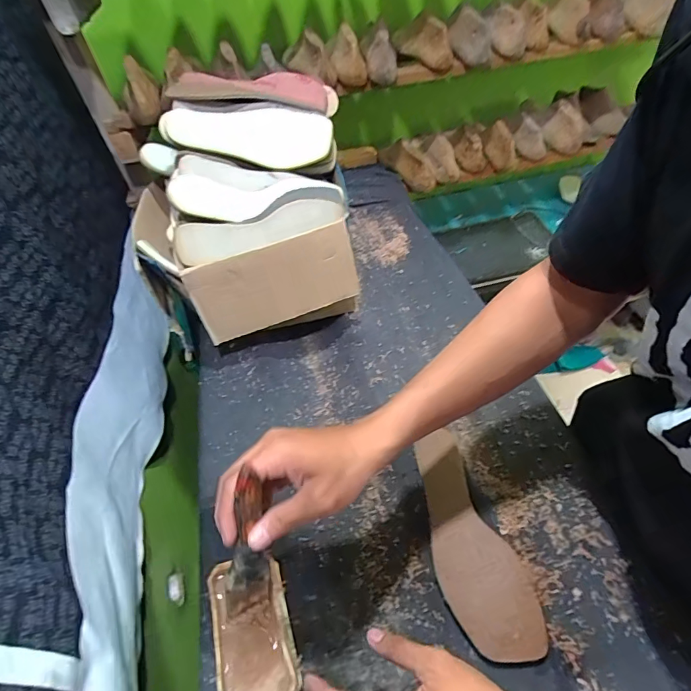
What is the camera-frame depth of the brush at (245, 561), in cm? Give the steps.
Opposite edges: (244, 466), (244, 612)
Physical span parallel to the image plane ≈ 11.6 cm
Span in the image = 612 − 466 = 146 px
Focal length ≈ 430 px
Depth = focal length × physical span / span in the image = 430 × 11.6 / 146 = 34.2 cm
